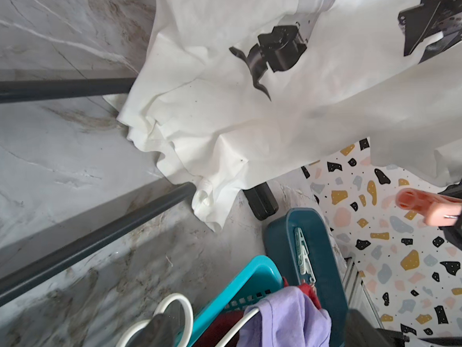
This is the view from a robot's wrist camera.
Counting only the direction the gripper points, the peach-pink clothespin at [437, 207] is ahead of the jaw tips by 8 cm.
Taken left-right from the claw, the peach-pink clothespin at [437, 207] is located 11 cm right.
